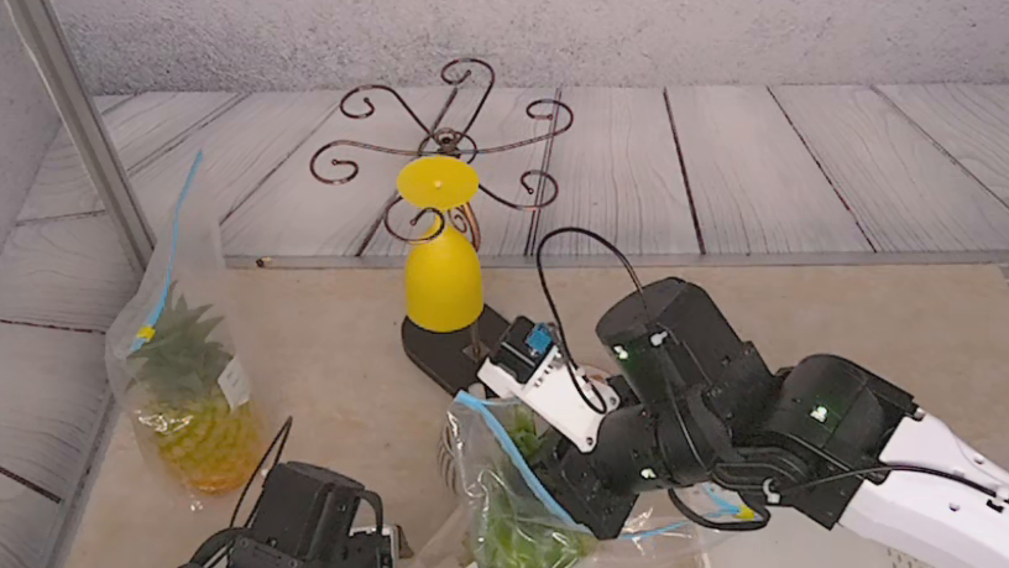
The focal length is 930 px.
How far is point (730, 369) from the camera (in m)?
0.53
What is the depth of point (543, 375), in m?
0.60
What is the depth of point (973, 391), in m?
1.10
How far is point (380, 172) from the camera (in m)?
0.87
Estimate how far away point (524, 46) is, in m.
1.04
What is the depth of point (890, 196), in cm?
120.3
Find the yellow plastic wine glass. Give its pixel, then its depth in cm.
(443, 271), 91.9 cm
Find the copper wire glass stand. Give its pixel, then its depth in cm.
(451, 344), 111.8 cm
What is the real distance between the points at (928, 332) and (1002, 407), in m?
0.13
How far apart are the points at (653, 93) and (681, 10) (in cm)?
10.6
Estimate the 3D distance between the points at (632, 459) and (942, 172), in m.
0.79
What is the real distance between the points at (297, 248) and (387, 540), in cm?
64.4
